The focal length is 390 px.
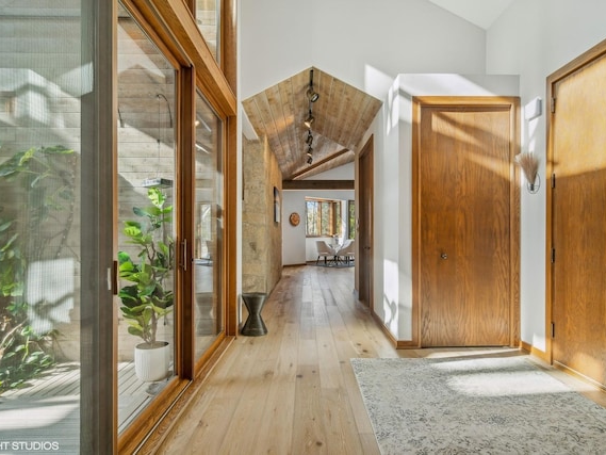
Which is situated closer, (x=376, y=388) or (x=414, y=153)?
(x=376, y=388)

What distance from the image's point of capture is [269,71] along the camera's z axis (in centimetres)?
425

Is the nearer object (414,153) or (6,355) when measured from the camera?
(6,355)

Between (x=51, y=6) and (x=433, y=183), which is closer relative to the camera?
(x=51, y=6)

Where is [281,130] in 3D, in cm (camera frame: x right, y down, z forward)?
(-33, -153, 623)

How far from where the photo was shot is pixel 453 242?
11.5 ft

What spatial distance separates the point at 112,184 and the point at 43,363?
0.66 meters

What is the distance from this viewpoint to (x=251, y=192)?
5808mm

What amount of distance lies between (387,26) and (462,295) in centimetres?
293

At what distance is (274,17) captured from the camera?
13.9 feet

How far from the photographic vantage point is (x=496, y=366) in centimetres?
303

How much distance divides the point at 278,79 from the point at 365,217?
2464 mm

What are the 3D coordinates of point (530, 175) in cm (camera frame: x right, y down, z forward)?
(192, -44, 326)

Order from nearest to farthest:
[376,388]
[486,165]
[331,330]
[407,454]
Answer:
1. [407,454]
2. [376,388]
3. [486,165]
4. [331,330]

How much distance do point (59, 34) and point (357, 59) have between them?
11.6ft

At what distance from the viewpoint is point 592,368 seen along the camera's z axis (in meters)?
2.64

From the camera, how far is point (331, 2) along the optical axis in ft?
13.8

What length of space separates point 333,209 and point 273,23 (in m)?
9.88

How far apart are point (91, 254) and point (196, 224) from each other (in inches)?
57.5

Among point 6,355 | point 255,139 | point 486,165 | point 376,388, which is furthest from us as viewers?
point 255,139

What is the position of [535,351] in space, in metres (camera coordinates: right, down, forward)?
(1.96, 1.04, 3.27)

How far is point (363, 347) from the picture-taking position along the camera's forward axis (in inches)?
140

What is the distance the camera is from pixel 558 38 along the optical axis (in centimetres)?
299
